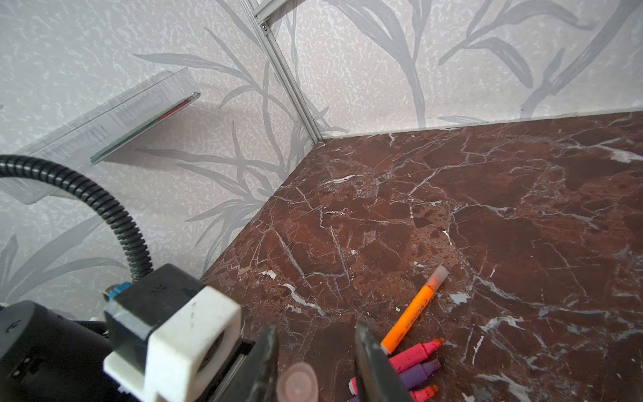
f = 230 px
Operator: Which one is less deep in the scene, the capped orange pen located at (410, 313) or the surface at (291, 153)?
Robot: The capped orange pen located at (410, 313)
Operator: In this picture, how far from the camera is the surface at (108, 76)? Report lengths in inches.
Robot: Approx. 19.1in
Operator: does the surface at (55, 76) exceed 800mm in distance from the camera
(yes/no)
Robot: No
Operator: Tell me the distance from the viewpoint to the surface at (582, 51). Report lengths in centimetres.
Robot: Approx. 36.5cm
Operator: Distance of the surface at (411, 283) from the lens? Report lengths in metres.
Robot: Approx. 0.331m
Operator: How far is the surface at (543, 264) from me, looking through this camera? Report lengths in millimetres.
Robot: Approx. 272mm
